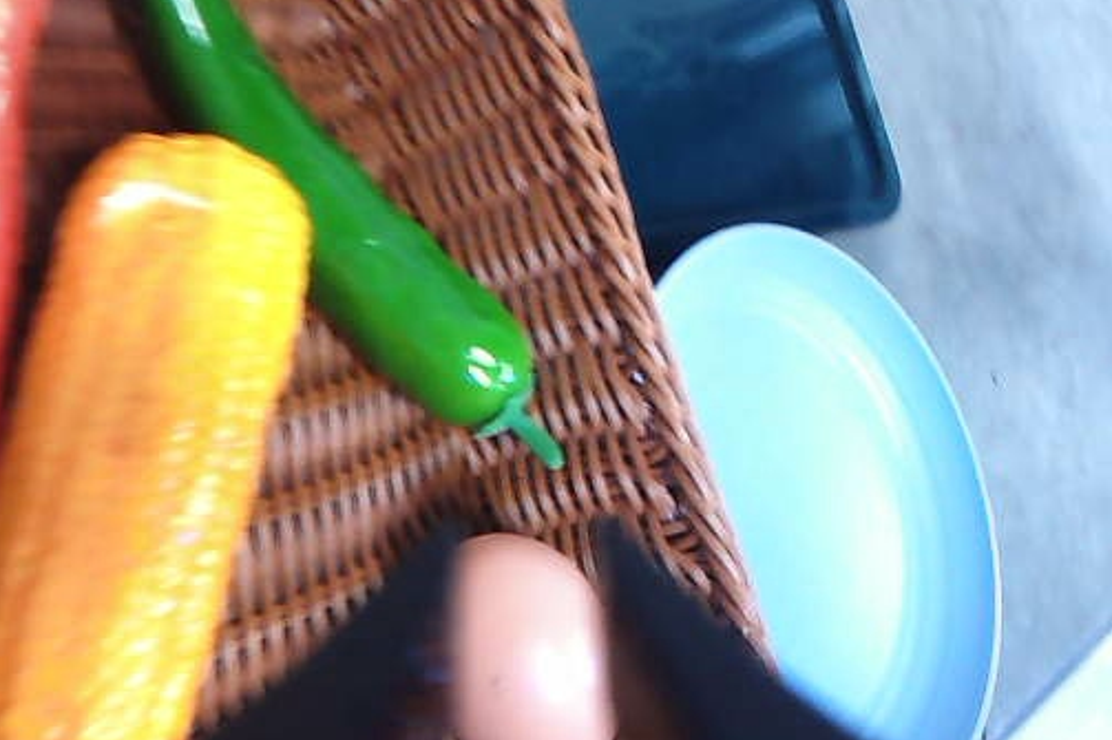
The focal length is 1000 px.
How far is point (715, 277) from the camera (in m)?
0.359
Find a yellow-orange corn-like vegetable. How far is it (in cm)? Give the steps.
Pixel: (155, 363)
Edges: (2, 457), (245, 522)
Apparent span = √((245 - 2)² + (522 - 457)²) = 252 px
Real span ≈ 4.4 cm
Distance = focal length · real span / apparent span = 1000 · 4.4 / 252 = 17.5 cm
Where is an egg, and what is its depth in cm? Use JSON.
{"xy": [529, 661], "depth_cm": 22.0}
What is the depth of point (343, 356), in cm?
25.7
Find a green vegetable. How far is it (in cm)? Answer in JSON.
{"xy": [412, 312], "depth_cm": 23.5}
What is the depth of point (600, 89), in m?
0.359
